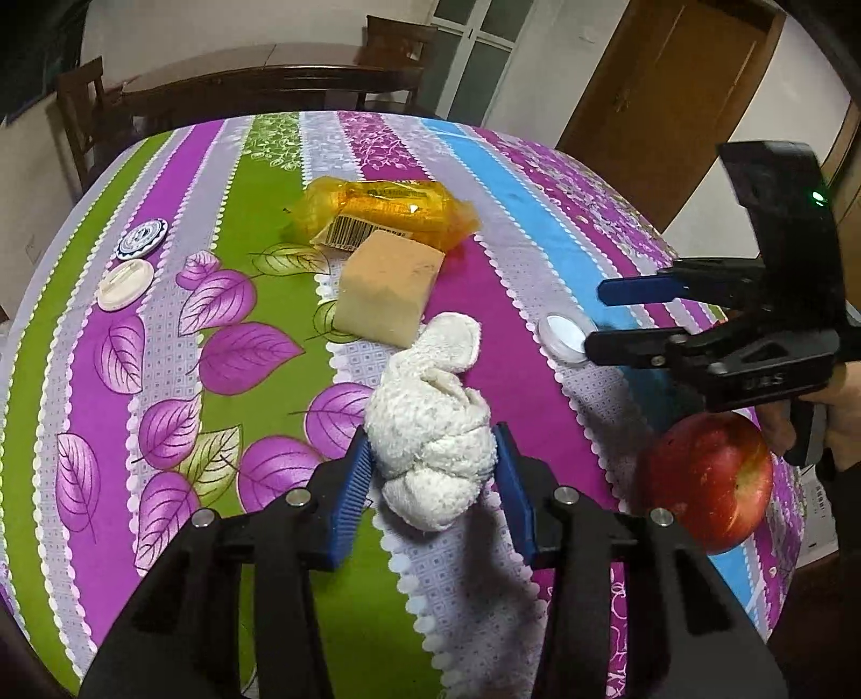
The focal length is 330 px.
Carrying the crumpled white towel at pixel (430, 413) to the lid means a horizontal move to the right in the frame.
Carrying the yellow plastic wrapper to the lid means a horizontal move to the right in the frame.
The horizontal direction the lid must move in the image to reach the tan sponge block at pixel (390, 287) is left.
Toward the yellow plastic wrapper, the crumpled white towel at pixel (430, 413) must move in the image in this vertical direction: up.
Toward the lid, the yellow plastic wrapper must move in the image in this vertical direction: down.
